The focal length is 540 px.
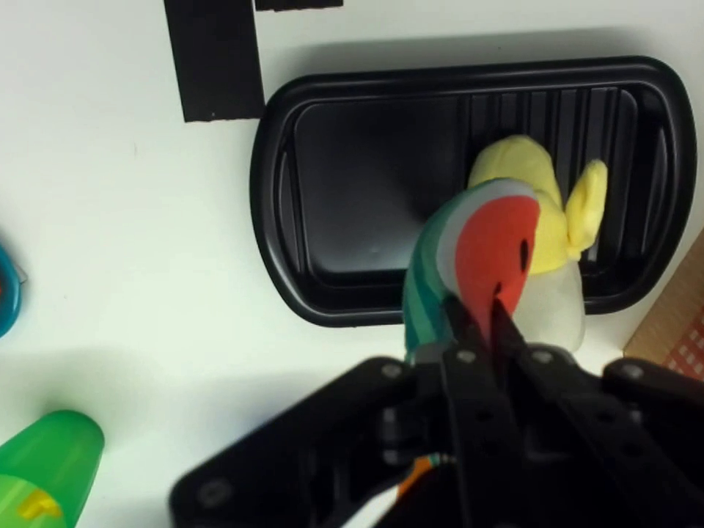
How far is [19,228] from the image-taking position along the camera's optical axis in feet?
1.20

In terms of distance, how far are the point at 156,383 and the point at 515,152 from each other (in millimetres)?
303

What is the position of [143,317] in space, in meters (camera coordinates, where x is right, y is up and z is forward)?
(-0.148, -0.038, 0.387)

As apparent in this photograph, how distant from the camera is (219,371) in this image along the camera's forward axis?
0.40m

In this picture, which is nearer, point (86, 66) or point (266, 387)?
point (86, 66)

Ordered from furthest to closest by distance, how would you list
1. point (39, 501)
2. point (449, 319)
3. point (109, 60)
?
point (39, 501)
point (109, 60)
point (449, 319)

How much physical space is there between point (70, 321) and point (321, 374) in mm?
183

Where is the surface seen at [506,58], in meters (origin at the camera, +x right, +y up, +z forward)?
(0.090, 0.120, 0.311)

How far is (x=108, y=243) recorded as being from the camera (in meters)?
0.37

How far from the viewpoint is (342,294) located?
14.25 inches

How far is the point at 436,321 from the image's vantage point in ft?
0.53

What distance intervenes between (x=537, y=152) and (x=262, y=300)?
204mm

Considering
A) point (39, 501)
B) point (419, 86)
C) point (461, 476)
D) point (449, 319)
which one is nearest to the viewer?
point (461, 476)

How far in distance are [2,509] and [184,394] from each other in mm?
144

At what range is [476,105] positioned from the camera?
31.7 centimetres

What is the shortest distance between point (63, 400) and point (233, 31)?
0.982 feet

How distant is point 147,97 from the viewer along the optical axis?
0.33 metres

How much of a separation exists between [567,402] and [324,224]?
0.26 meters

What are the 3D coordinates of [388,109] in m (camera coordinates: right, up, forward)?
(0.022, 0.092, 0.322)

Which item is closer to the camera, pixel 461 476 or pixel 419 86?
pixel 461 476

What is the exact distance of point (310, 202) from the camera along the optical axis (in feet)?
1.14

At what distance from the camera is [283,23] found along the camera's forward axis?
0.31 m

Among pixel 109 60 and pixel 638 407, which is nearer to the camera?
pixel 638 407
